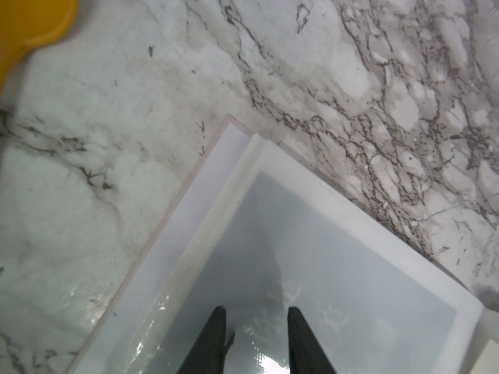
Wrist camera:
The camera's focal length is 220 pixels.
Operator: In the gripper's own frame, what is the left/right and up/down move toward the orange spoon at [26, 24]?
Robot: 88 mm to the left; 106 mm up
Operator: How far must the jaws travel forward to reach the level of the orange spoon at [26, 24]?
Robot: approx. 40 mm
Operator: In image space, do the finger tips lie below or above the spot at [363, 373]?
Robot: above
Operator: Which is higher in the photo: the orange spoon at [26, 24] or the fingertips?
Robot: the orange spoon at [26, 24]
